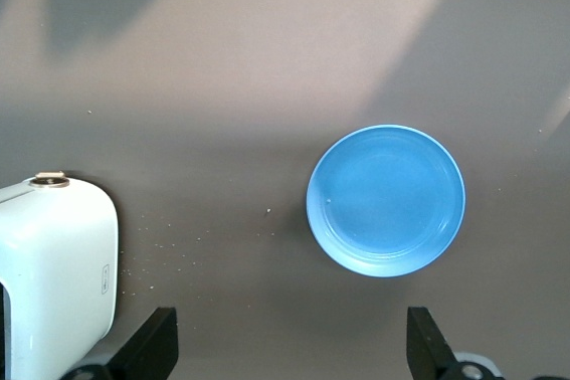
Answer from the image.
Counting only the direction the gripper points, the white toaster is ahead of the jaw tips by 231 millimeters.
The fingertips would draw even with the blue plate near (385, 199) after a forward move of 344 millimeters.
Measured against the claw, the blue plate lies right.
The off-center distance of the white toaster from the gripper centerline is 260 millimeters left.
